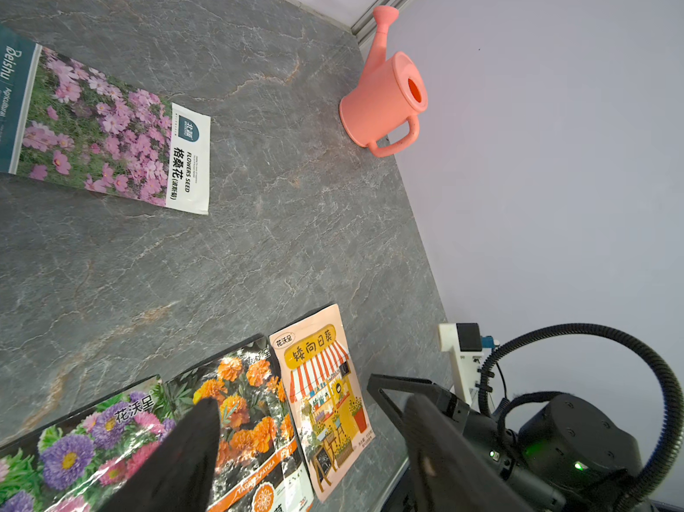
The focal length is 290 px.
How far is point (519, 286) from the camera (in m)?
0.582
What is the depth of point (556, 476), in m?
0.216
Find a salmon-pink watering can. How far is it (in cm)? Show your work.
Pixel: (388, 98)
Edges: (362, 73), (426, 97)
Apparent size = √((426 − 362)² + (97 − 73)²) = 68 px
True size ≈ 11.3 cm
Depth = focal length × true size / apparent size = 290 × 11.3 / 68 = 48.2 cm
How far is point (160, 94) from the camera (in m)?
0.310
